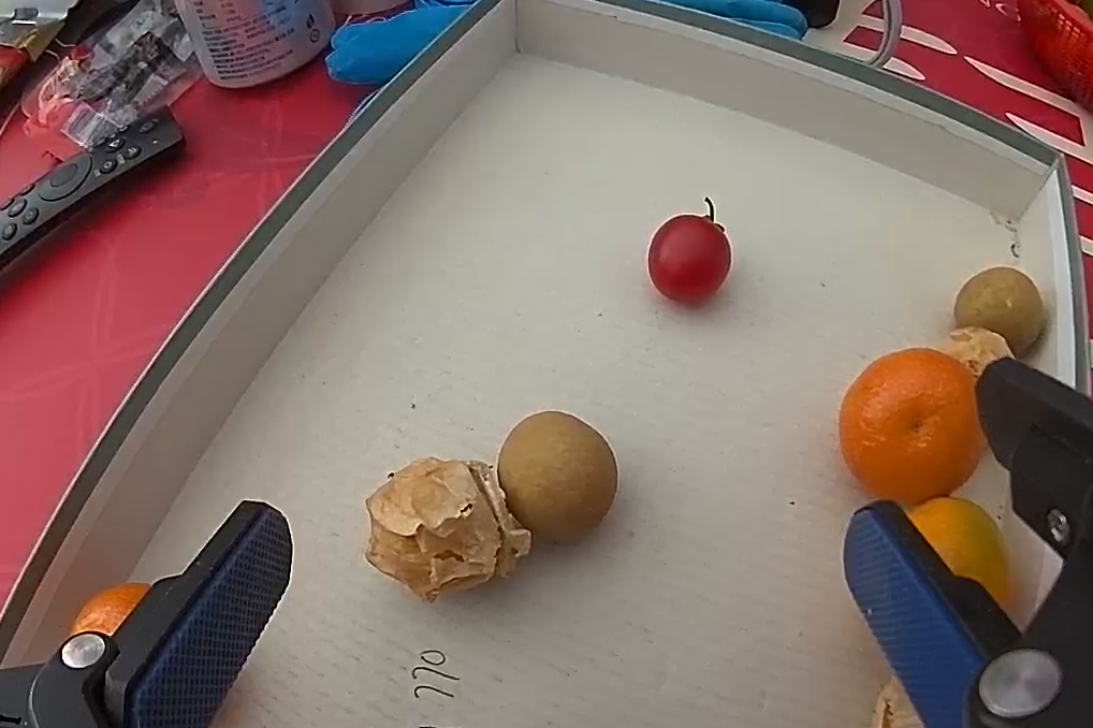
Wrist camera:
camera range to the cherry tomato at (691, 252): 16 centimetres
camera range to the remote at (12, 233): 18 centimetres
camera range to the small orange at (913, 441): 12 centimetres
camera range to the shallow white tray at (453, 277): 18 centimetres
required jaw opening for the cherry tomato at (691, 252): 2 centimetres
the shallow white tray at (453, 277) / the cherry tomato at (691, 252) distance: 6 centimetres
